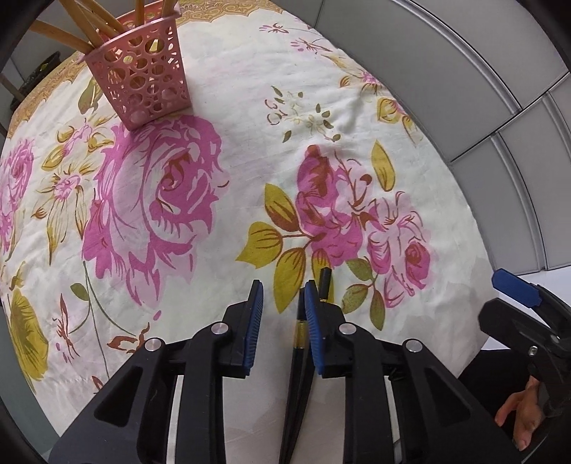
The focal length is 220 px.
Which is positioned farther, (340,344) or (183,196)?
(183,196)

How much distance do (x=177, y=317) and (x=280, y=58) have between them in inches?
11.12

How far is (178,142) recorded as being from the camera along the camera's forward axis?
0.16m

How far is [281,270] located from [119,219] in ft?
0.44

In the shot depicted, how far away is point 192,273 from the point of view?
13.8 cm

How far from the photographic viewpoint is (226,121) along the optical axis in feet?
0.56

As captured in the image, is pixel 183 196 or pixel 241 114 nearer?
pixel 183 196

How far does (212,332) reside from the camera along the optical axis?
0.254 ft

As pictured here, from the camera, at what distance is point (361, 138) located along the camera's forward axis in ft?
0.61

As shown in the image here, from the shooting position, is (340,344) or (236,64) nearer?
(340,344)

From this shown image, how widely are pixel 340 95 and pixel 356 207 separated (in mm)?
129

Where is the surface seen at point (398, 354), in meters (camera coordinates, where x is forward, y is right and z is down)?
(0.069, 0.044, 0.047)

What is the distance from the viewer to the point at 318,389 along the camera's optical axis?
0.13m

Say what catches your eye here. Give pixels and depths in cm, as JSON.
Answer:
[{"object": "floral cloth", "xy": [249, 125], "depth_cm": 17.2}, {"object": "pink perforated plastic square basket", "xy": [142, 74], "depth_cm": 10.6}]

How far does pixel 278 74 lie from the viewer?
0.634 feet

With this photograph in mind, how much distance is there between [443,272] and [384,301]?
75 mm

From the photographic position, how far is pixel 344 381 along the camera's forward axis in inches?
5.30

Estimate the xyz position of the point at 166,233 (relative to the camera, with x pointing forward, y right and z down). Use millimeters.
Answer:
(141, -85, 0)
